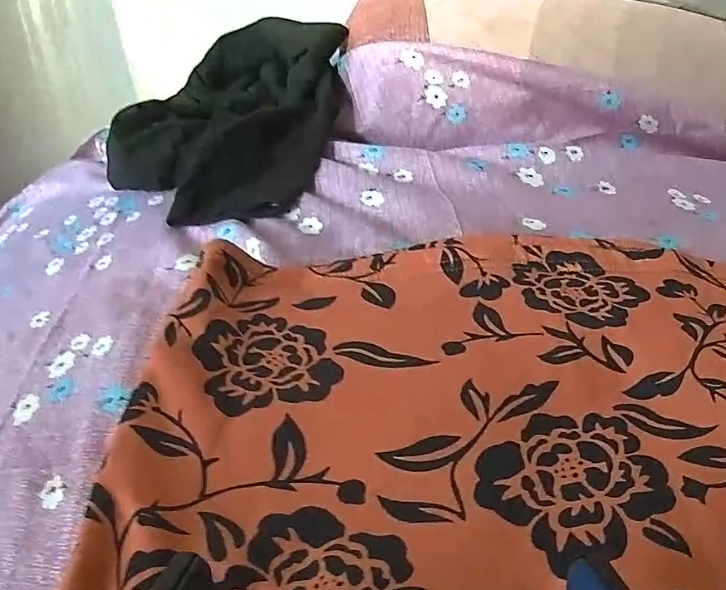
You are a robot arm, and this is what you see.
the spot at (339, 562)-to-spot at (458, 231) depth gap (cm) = 23
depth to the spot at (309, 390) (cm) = 22
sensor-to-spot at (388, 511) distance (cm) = 16
